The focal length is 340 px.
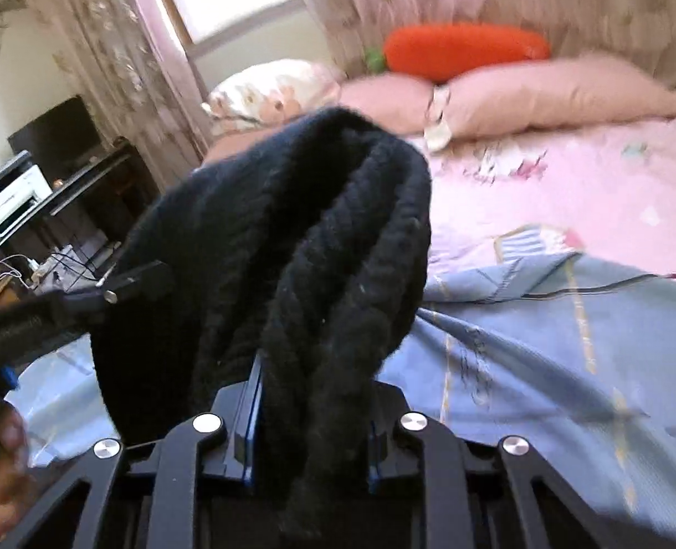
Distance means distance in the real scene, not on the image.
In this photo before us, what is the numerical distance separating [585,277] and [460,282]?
0.478 feet

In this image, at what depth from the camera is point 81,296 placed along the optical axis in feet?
0.35

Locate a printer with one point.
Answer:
(18, 205)

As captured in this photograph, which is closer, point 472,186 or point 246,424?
point 246,424

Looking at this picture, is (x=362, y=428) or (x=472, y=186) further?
(x=472, y=186)

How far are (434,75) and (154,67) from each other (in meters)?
1.11

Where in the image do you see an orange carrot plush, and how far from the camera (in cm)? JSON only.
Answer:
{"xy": [461, 47], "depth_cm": 74.0}

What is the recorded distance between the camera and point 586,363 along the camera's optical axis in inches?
8.99

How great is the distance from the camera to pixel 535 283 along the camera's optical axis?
31.9 cm

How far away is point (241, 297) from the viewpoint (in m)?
0.14

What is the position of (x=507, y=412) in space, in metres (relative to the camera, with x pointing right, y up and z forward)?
(0.138, -0.110, 0.233)

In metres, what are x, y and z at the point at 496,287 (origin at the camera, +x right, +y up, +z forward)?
(0.165, -0.014, 0.329)

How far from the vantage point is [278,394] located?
0.311 feet

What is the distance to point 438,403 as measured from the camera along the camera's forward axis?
0.863ft

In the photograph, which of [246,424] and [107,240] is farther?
[107,240]

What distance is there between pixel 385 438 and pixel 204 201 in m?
0.14

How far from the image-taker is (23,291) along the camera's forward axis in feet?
3.04

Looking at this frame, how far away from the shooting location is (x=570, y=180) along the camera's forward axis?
428mm

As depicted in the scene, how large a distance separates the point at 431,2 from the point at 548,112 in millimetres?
562
